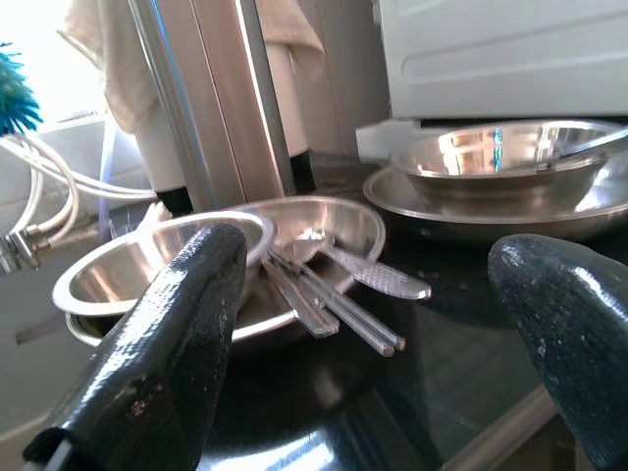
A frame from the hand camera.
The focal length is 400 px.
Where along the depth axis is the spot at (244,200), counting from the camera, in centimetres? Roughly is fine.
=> Roughly 38 centimetres from the viewpoint.
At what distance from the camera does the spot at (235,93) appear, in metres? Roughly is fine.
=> It's 0.36 metres away.
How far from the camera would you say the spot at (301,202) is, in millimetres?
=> Estimated at 301 millimetres.
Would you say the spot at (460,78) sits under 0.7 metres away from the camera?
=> yep
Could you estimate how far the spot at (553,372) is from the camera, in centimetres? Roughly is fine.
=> About 8 centimetres.
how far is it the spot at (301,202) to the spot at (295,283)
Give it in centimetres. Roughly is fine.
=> That's roughly 12 centimetres.
